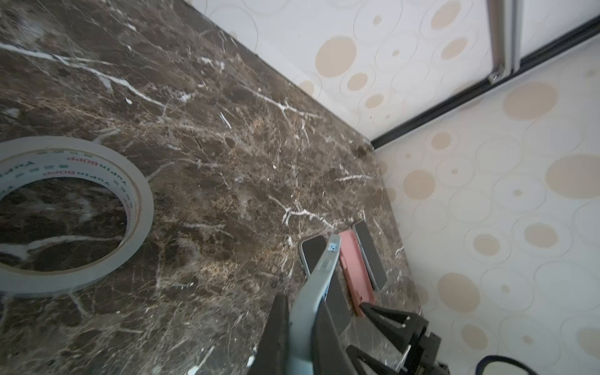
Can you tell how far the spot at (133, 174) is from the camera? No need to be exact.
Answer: About 170 millimeters
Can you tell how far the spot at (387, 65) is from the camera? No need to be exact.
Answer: About 570 millimeters
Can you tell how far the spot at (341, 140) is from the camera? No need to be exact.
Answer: About 618 millimeters
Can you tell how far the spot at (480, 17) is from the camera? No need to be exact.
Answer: About 484 millimeters
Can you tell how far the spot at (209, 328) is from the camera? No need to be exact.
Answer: About 213 millimeters
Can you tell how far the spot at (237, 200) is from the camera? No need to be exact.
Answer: About 288 millimeters
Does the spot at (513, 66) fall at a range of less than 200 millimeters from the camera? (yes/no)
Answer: No
